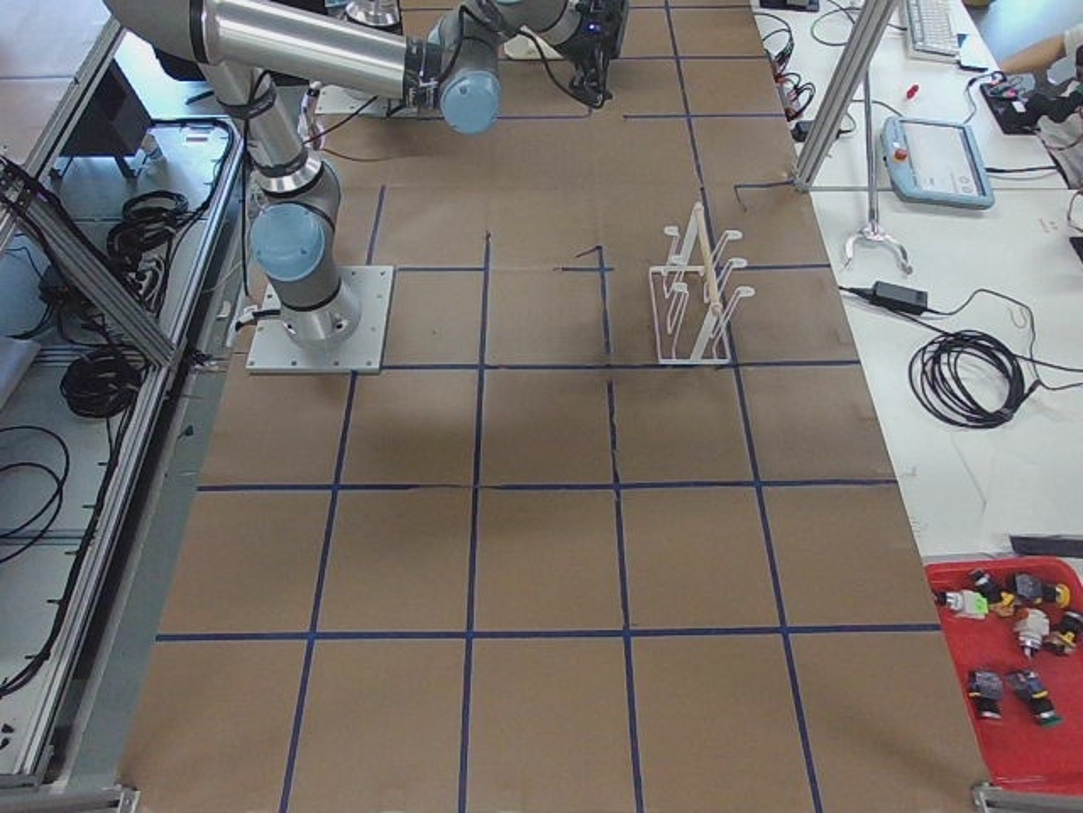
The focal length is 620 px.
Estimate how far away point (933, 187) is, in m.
1.467
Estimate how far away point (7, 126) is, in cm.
149.3
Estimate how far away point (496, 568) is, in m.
0.998
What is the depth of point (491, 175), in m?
1.437
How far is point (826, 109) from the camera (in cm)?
124.3
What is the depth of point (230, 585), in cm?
98.4
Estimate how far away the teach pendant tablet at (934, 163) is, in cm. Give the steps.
Physical size ≈ 24.1 cm
Edge pixels: (884, 163), (985, 163)
Size in the image = 985 - 884 = 101 px
Depth = focal length · physical size / size in the image = 620 · 24.1 / 101 = 147.9 cm
